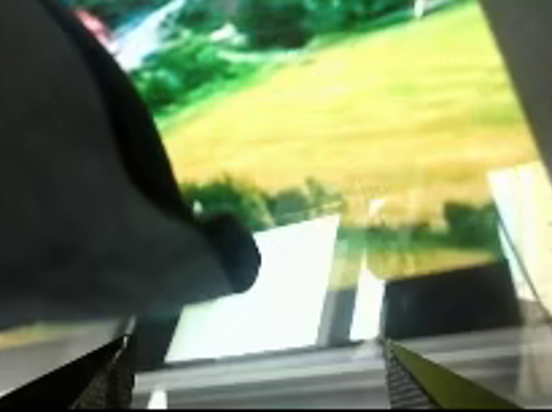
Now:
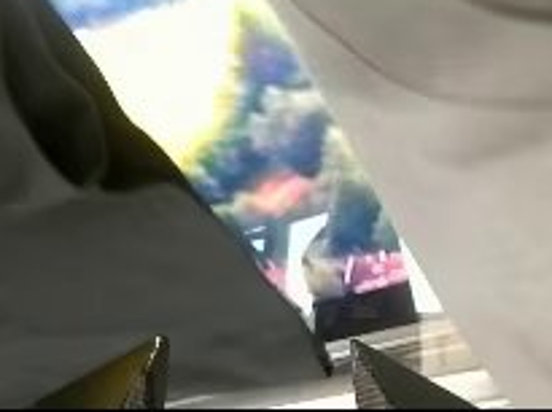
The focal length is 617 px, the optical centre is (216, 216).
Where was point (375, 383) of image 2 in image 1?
on the gripper
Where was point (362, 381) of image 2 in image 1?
on the gripper
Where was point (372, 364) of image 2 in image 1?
on the gripper
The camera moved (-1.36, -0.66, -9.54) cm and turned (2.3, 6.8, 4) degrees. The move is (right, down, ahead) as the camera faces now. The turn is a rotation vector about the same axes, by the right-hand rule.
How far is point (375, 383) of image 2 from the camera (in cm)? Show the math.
In image 1: it moves with the camera, so can't triangulate
Depth ≈ 16.6 cm
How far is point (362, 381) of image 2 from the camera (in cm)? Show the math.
In image 1: it moves with the camera, so can't triangulate
Depth ≈ 17.9 cm
